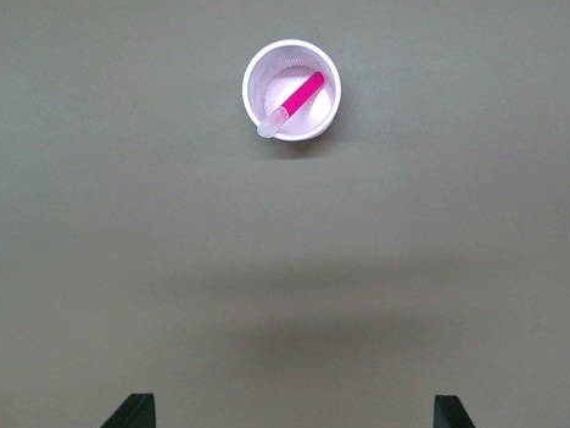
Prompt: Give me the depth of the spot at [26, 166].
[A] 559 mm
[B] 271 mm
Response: A

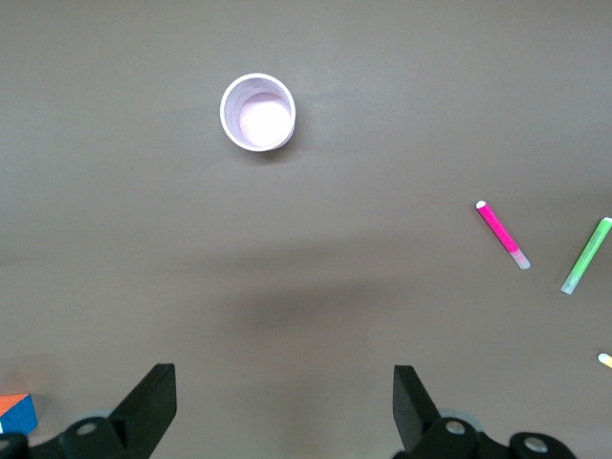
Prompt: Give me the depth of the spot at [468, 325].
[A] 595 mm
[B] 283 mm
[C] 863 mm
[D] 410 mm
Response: A

